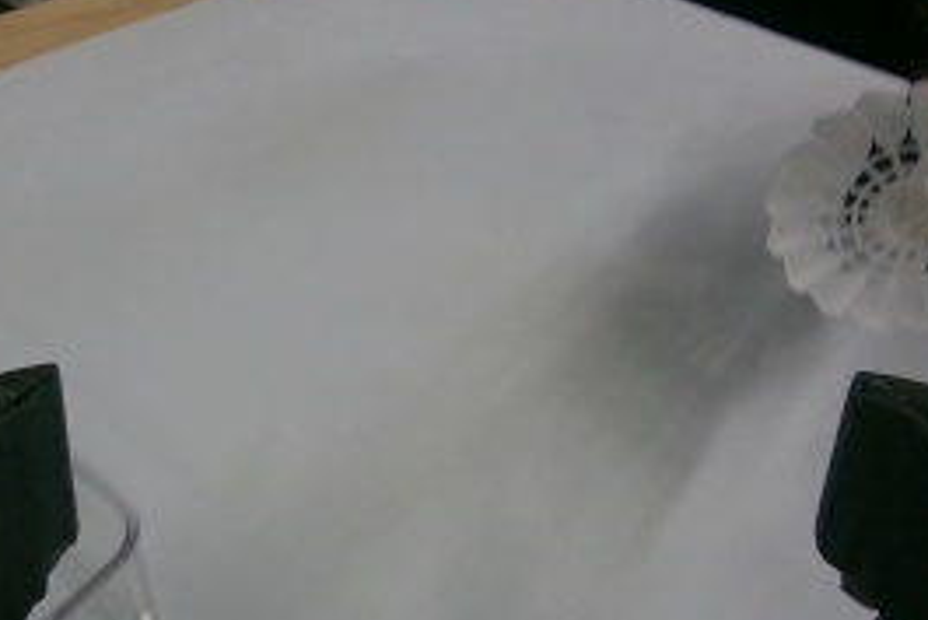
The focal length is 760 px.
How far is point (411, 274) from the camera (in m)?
0.326
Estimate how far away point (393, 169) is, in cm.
37.5
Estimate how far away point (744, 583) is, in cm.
24.3
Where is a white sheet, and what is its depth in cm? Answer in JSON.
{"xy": [355, 218], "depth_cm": 34.8}
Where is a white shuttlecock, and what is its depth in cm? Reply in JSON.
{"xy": [912, 201], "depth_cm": 20.7}
